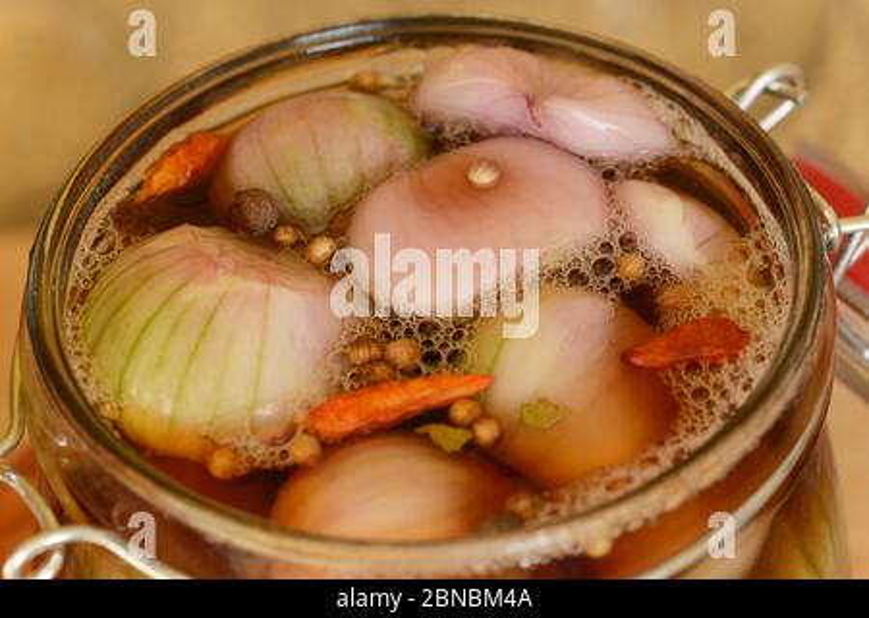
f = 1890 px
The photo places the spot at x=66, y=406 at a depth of 215 mm.
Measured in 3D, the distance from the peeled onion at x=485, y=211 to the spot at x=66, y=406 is 56 mm.
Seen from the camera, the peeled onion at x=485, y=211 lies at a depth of 231 mm.
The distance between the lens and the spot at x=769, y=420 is 213 mm.
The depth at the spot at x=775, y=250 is 237 mm.
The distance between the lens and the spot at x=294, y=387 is 222 mm.
